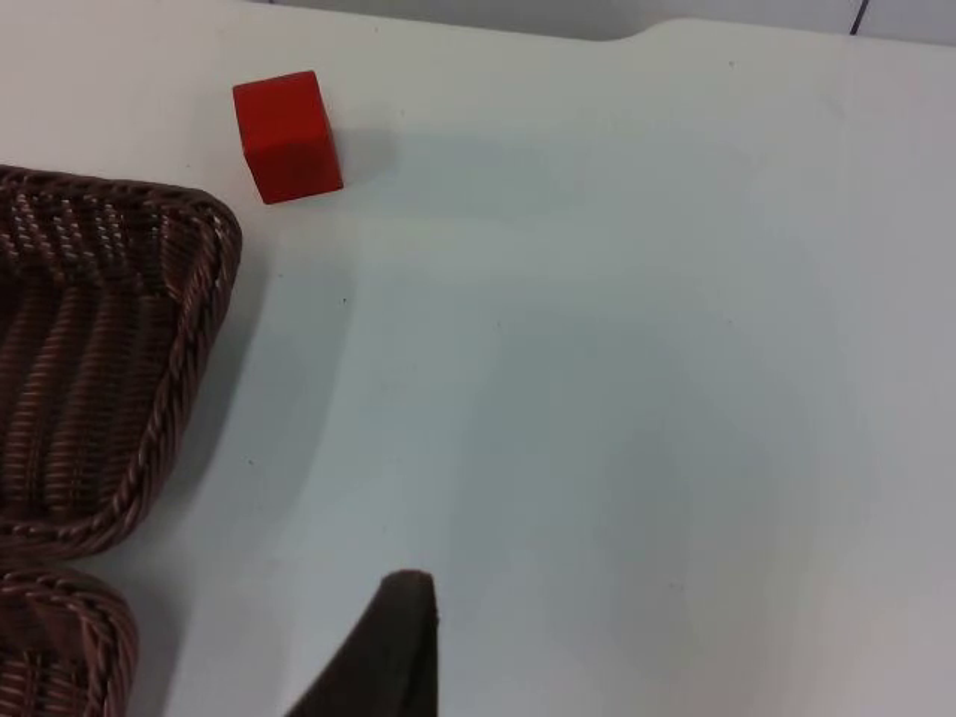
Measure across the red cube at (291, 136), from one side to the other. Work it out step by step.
Physical span ≈ 5.0 cm
Edge pixels: (242, 147), (331, 128)
Span in the image = √((331 - 242)² + (147 - 128)²) = 91 px
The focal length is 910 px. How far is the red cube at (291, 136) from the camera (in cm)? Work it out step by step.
Depth = focal length × physical span / span in the image = 910 × 5.0 / 91 = 50.0 cm
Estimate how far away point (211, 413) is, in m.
0.49
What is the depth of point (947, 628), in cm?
42.2
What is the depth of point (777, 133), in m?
0.56
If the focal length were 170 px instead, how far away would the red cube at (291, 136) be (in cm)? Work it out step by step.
Depth = focal length × physical span / span in the image = 170 × 5.0 / 91 = 9.3 cm
